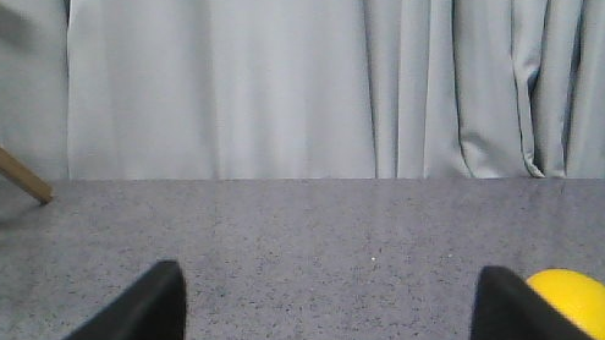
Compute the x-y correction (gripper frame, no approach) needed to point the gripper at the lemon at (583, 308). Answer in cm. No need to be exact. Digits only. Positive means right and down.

[14, 14]

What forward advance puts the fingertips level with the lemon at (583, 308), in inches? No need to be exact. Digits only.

7

